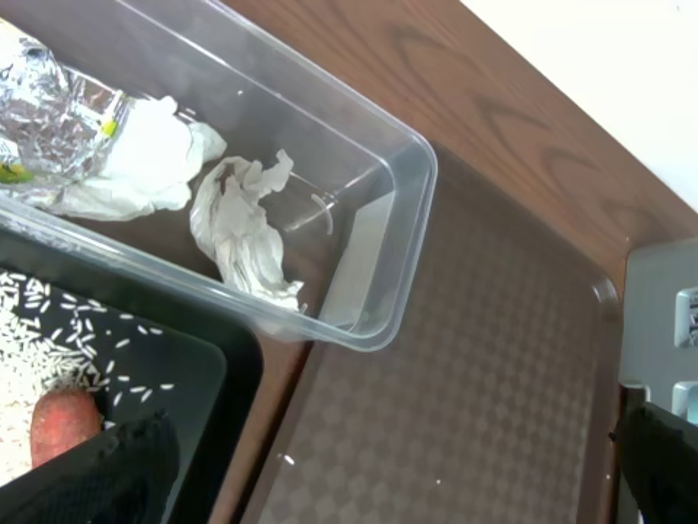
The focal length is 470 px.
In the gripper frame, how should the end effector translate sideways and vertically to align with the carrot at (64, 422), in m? The alignment correction needed for the carrot at (64, 422) in the end effector's frame is 0.149 meters to the left and 0.086 meters down.
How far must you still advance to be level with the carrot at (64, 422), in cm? The axial distance from the jaws to the carrot at (64, 422) is 8.7 centimeters.
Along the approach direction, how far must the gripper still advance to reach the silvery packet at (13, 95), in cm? Looking down the gripper's axis, the fingertips are behind the silvery packet at (13, 95) by 17.3 centimeters.
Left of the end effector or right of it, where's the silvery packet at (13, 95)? The silvery packet at (13, 95) lies to the gripper's left.
